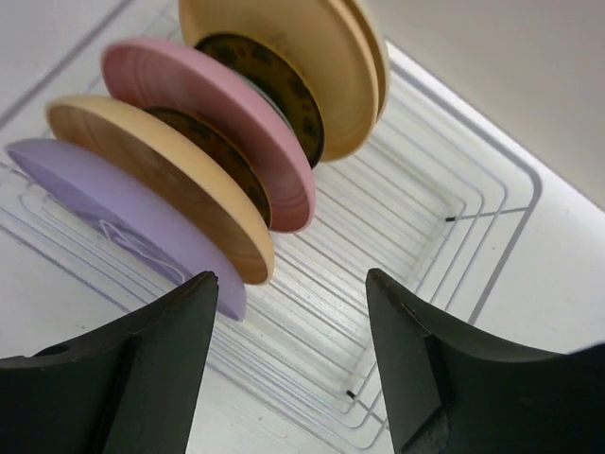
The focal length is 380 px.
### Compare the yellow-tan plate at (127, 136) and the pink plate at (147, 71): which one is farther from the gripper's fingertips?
the pink plate

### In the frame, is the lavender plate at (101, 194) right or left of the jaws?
left

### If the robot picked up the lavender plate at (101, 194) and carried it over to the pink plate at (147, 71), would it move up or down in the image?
up

